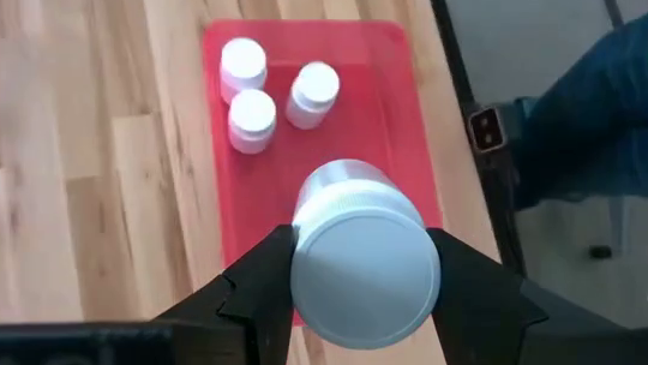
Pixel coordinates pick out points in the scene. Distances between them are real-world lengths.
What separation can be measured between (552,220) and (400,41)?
4.094ft

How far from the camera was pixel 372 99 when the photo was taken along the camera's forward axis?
42.0 centimetres

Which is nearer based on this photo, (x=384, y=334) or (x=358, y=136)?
(x=384, y=334)

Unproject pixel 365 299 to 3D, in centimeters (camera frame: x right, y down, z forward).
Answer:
(0.9, 2.6, 8.6)

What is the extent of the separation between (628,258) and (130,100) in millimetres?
1706

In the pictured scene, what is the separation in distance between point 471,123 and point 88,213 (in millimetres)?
389

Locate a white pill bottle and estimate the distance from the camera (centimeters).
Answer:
(363,276), 8.5 centimeters

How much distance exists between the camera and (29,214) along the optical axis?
0.326 m

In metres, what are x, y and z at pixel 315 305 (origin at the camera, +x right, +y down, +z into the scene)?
(-0.002, 0.027, 0.086)

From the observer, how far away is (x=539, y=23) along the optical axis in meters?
1.549

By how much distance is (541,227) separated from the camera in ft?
4.382

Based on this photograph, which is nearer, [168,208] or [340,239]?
[340,239]

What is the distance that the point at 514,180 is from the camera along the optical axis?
40.8 centimetres

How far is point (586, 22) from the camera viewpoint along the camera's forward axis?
1.613 metres

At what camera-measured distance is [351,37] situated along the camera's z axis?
357 mm

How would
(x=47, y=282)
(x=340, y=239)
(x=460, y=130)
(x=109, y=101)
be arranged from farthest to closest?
1. (x=460, y=130)
2. (x=109, y=101)
3. (x=47, y=282)
4. (x=340, y=239)

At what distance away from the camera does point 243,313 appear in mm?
62

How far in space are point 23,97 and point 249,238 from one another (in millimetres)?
232
